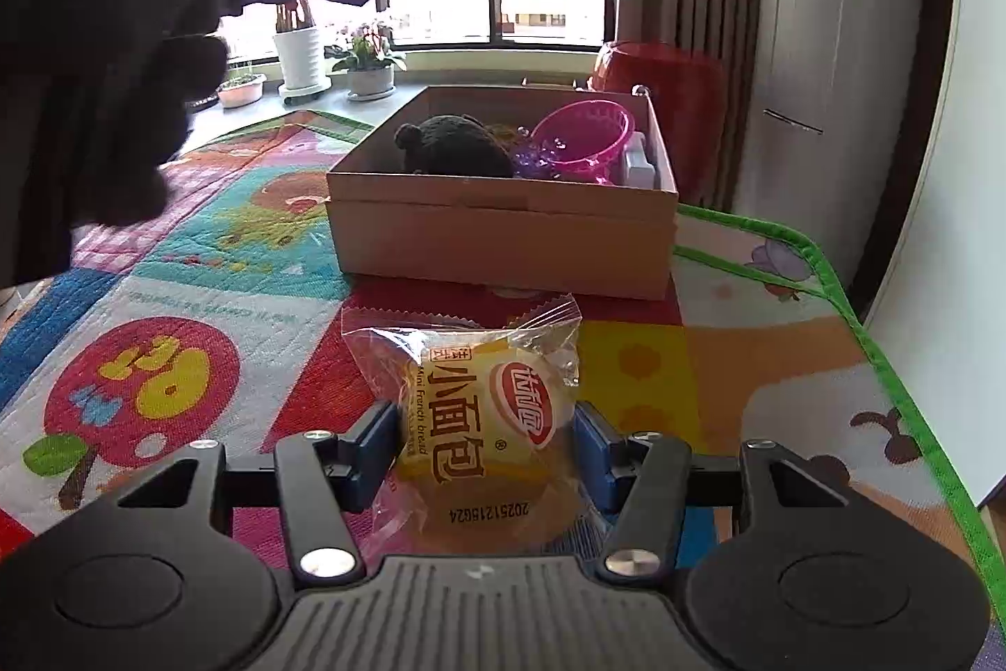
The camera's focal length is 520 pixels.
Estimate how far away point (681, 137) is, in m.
0.84
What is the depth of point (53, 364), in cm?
24.5
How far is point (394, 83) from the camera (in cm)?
281.6
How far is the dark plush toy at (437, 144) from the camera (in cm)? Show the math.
Real span ≈ 7.1 cm
Endpoints: (394, 142), (503, 147)
Span in the image = √((503 − 394)² + (147 − 142)²) = 109 px
Distance = focal length × real span / span in the image = 520 × 7.1 / 109 = 33.9 cm
